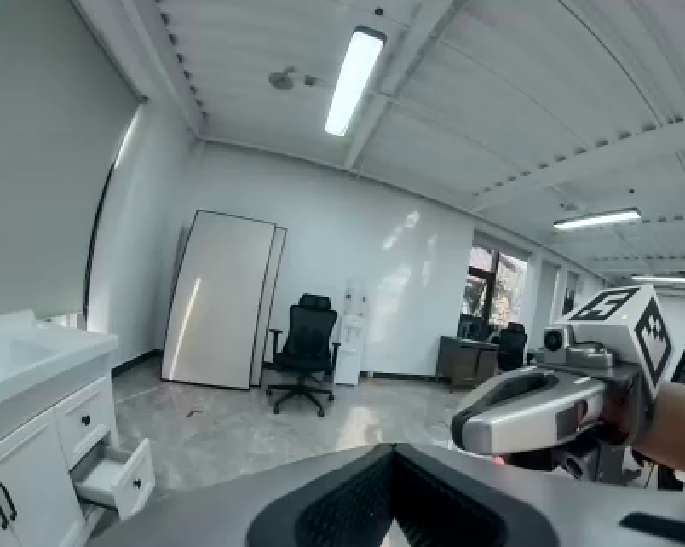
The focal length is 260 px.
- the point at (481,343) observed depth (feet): 11.0
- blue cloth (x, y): not in frame
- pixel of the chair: (300,350)
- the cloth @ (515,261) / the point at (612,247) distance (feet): cloth not found
